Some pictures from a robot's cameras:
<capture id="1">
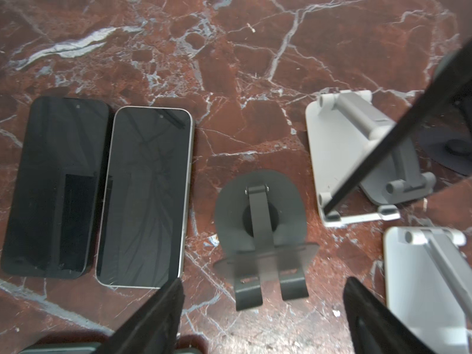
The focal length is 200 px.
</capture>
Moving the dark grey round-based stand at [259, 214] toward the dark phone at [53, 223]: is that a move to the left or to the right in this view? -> Left
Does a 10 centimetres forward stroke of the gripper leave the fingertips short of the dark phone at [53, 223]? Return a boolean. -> False
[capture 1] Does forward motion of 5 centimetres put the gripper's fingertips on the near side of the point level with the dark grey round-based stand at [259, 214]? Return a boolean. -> True
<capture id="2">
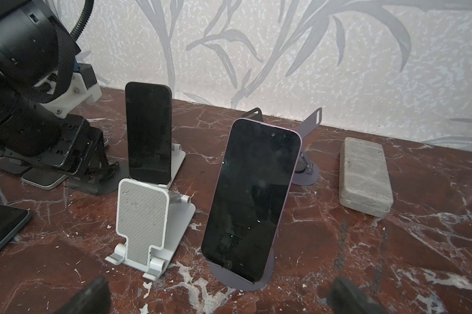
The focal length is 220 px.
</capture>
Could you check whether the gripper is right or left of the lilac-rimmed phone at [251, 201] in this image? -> Left
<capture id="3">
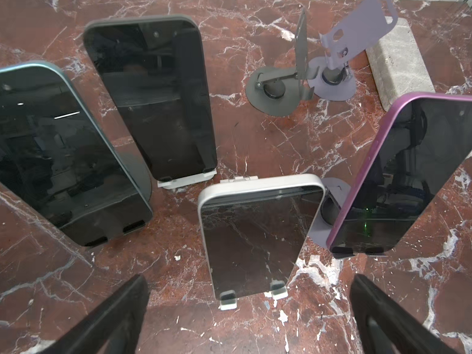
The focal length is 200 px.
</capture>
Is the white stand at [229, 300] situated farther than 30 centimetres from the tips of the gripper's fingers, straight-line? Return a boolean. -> False
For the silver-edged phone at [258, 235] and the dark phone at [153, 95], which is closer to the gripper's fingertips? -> The silver-edged phone
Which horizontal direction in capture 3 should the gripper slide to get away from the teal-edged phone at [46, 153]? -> Right
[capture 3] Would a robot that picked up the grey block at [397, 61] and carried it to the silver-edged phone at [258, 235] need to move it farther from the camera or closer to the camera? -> Closer
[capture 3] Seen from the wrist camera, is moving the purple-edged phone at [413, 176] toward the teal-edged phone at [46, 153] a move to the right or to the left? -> Left
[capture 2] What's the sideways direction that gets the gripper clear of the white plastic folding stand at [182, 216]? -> Right
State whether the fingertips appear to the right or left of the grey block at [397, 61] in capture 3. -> Left
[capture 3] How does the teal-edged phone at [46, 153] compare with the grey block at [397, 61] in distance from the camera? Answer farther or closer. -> Closer
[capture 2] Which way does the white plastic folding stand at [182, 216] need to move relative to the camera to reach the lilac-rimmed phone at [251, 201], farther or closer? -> Closer
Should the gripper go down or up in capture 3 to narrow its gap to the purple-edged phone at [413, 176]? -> Up
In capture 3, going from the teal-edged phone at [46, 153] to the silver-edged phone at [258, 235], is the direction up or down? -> Down
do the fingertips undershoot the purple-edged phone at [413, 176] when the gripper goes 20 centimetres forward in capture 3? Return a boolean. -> False
